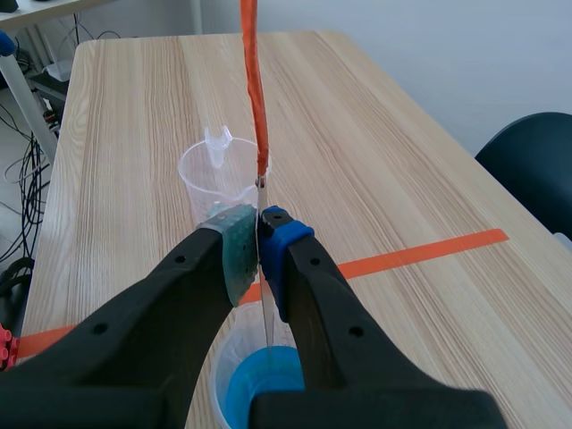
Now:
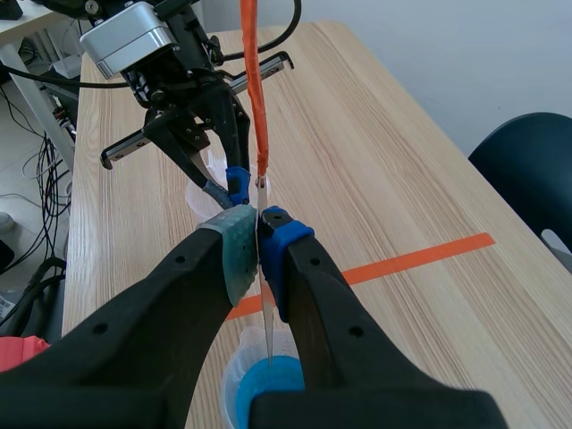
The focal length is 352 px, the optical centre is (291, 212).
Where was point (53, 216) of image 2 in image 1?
[33, 223]
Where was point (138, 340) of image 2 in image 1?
on the gripper
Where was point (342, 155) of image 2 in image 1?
[345, 149]
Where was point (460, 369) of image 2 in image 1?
[482, 370]
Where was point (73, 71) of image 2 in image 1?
[67, 74]
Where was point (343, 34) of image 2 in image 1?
[344, 42]
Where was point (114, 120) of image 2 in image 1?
[105, 106]
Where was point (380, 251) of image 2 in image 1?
[387, 243]
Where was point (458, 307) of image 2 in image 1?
[474, 303]
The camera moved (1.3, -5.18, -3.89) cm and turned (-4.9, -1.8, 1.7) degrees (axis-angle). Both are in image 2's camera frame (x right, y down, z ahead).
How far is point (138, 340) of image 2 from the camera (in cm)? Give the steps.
Same point in image 1: it moves with the camera, so can't triangulate
Estimated depth ≈ 6.7 cm
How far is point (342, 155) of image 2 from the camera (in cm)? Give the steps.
Same point in image 1: (345, 149)
Lens distortion: small
Corrected for the turn = (345, 149) rotated by (4.9, 1.8, -1.7) degrees = (355, 115)
Shift in y = 115 - 155 = -40 px
Pixels from centre = 115 - 212 = -97 px
Depth = (focal length × move down - pixels from centre × move ahead) / shift = (352 × (-5.18) - (-97) × (-3.89)) / (-40) = (-1823.36 - 377.33) / (-40) = -2200.69 / (-40) = 55.0 cm
